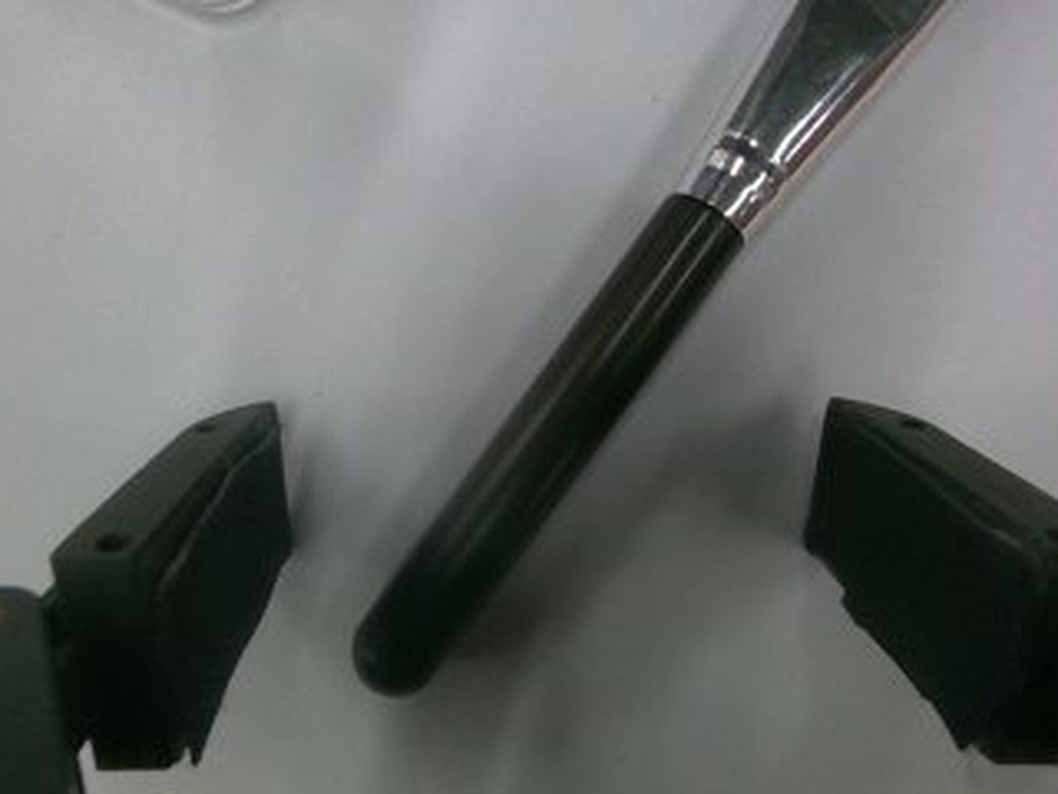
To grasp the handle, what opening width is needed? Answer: 0.011 m
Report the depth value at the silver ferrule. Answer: 0.093 m
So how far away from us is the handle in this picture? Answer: 0.090 m
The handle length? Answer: 0.072 m
